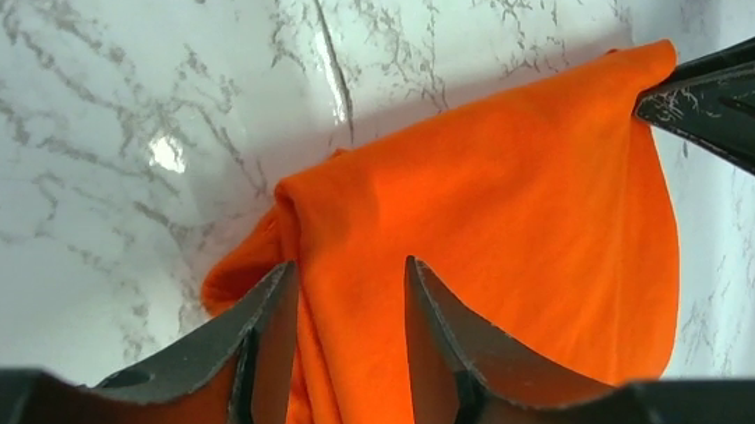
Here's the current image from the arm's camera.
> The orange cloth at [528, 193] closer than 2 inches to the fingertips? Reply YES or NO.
NO
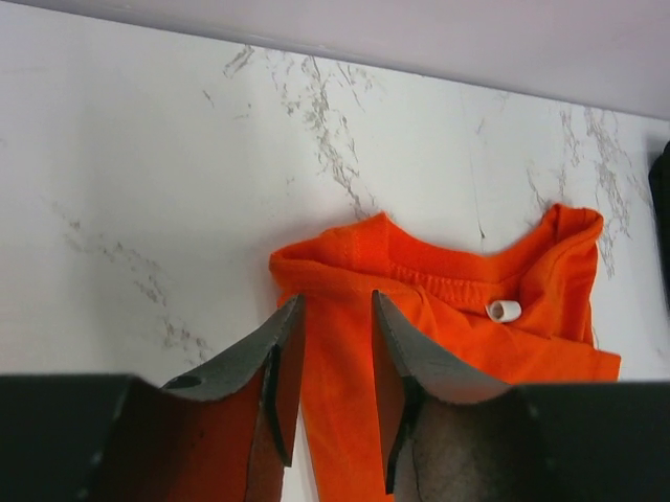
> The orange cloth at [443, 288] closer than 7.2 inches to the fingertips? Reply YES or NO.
YES
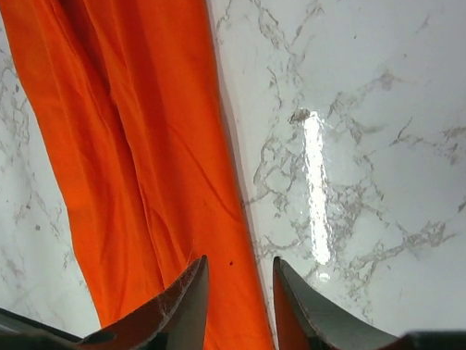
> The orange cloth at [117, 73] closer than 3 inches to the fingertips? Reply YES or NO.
NO
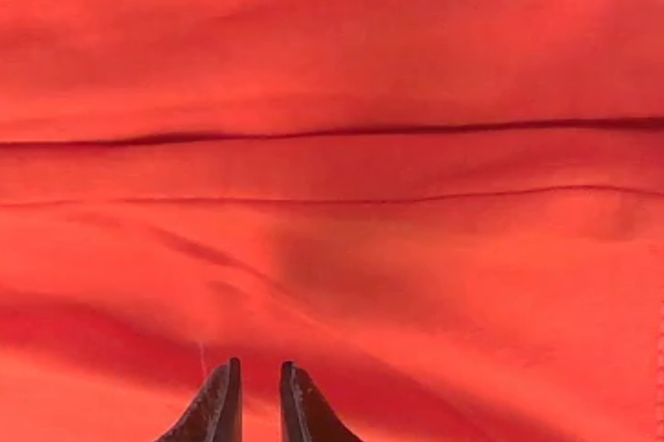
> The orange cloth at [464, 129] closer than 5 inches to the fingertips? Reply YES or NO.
YES
